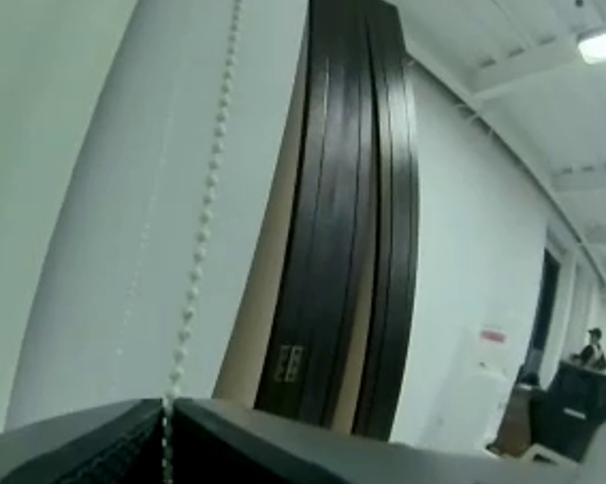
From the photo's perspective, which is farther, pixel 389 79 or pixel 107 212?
pixel 389 79

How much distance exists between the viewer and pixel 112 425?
68 millimetres

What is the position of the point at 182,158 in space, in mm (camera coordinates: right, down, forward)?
(-117, -87, 306)

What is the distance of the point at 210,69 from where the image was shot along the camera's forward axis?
324 millimetres

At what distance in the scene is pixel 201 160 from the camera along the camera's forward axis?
319 mm

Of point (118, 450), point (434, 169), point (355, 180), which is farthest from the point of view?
point (434, 169)

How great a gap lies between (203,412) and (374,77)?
2.567ft

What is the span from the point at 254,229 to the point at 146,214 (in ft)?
0.404

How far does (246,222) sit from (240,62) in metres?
0.187

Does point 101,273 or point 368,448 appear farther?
point 101,273

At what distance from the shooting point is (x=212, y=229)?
32.8cm

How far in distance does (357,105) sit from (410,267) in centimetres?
37.1

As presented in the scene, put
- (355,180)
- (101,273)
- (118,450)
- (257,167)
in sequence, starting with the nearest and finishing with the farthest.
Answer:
(118,450)
(101,273)
(257,167)
(355,180)

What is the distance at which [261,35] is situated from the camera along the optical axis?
36.3 cm

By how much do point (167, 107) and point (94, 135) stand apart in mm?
83

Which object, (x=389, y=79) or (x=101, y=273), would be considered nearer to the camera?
(x=101, y=273)

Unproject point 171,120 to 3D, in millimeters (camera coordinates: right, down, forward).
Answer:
(-126, -128, 298)

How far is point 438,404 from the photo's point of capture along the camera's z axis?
8.137ft

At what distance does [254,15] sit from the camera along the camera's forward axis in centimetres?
35.8

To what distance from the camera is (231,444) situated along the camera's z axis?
7.1 cm

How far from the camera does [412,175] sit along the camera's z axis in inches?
30.84

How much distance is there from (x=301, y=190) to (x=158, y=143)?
0.235 meters

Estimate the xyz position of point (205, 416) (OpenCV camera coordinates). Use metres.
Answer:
(-0.024, 0.051, 0.084)
